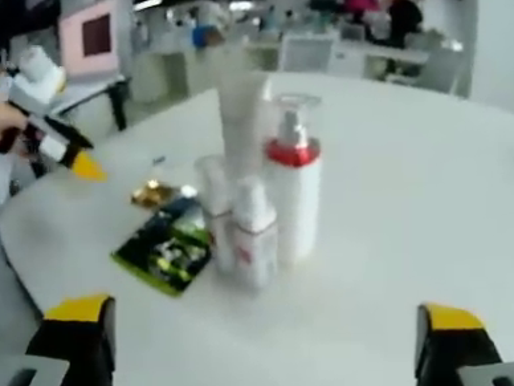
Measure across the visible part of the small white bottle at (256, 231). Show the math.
Actual size ≈ 3.5 cm
Edges: (233, 233), (276, 231)
Size in the image = √((276 - 233)² + (233 - 231)²) = 43 px
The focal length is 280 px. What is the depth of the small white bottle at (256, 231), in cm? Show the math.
Distance from the camera = focal length · actual size / size in the image = 280 · 3.5 / 43 = 22.8 cm
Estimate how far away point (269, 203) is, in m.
0.217
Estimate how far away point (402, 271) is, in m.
0.253
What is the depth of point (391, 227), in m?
0.311
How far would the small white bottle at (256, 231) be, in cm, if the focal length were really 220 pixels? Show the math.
Distance from the camera = focal length · actual size / size in the image = 220 · 3.5 / 43 = 17.9 cm
